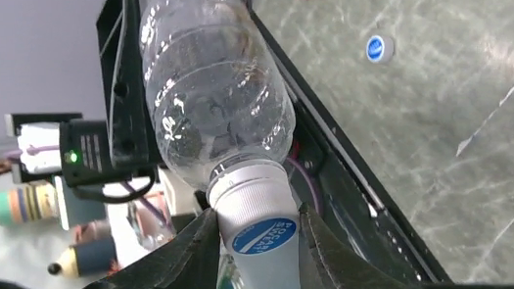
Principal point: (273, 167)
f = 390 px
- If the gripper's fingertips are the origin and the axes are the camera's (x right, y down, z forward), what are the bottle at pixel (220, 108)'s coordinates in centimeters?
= (-1.6, -4.2, 0.7)
